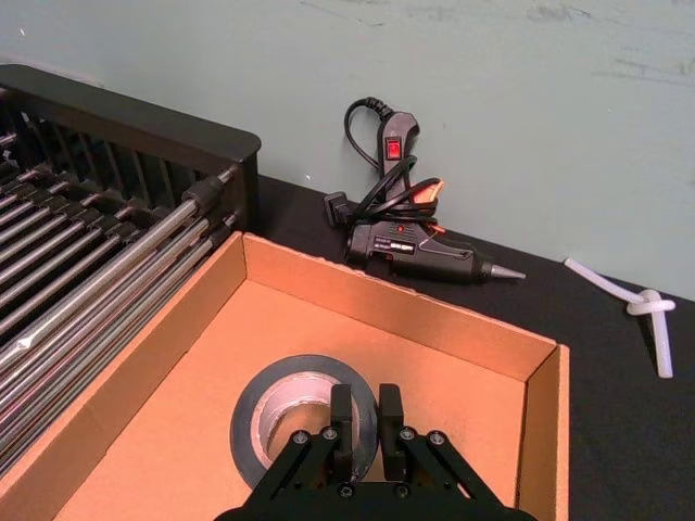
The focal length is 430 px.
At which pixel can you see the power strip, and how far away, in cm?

This photo doesn't show any power strip.

